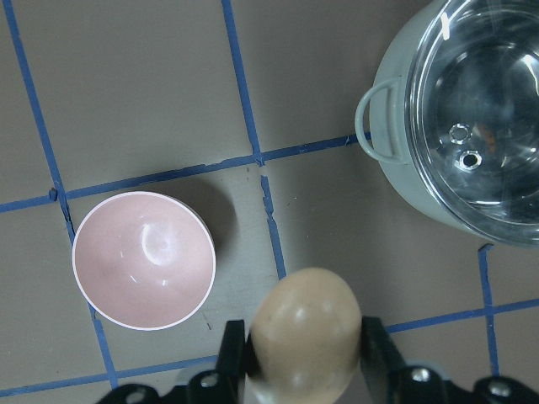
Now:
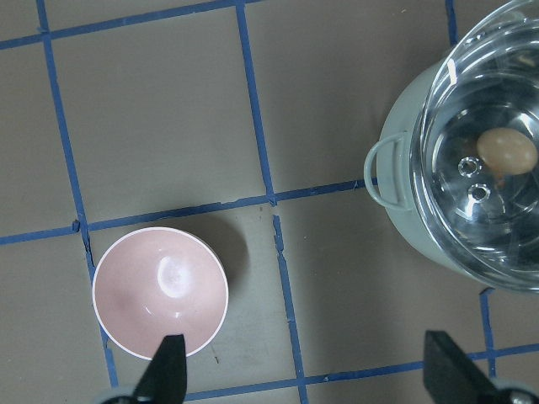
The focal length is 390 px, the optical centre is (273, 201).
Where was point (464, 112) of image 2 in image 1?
[463, 55]
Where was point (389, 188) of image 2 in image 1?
[383, 141]
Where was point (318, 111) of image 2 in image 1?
[306, 61]
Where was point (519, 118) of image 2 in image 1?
[522, 60]
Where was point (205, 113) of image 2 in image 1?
[183, 67]
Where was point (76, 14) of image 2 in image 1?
out of view
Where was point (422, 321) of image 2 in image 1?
[419, 280]
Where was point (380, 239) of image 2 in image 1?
[374, 197]
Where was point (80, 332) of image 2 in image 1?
[66, 304]
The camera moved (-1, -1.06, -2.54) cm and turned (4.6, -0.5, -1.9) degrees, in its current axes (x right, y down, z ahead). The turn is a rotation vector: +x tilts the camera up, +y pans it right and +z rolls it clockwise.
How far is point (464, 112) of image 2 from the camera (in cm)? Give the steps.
Same point in image 1: (463, 55)
Lens distortion: small
With the camera's turn undone = (463, 55) rotated by (-4.6, 0.5, 1.9) degrees = (466, 95)
Disparity in y = 95 - 112 = -17 px
Pixels from centre = 95 - 201 = -106 px
Depth = (focal length * move down - pixels from centre * move ahead) / disparity = (390 * (-1.06) - (-106) * (-2.54)) / (-17) = (-413.4 - 269.24) / (-17) = -682.64 / (-17) = 40.2 cm
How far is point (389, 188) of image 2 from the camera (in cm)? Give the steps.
Same point in image 1: (383, 141)
Lens distortion: small
With the camera's turn undone = (383, 141) rotated by (-4.6, 0.5, 1.9) degrees = (387, 176)
Disparity in y = 176 - 188 = -12 px
Pixels from centre = 176 - 201 = -25 px
Depth = (focal length * move down - pixels from centre * move ahead) / disparity = (390 * (-1.06) - (-25) * (-2.54)) / (-12) = (-413.4 - 63.5) / (-12) = -476.9 / (-12) = 39.7 cm
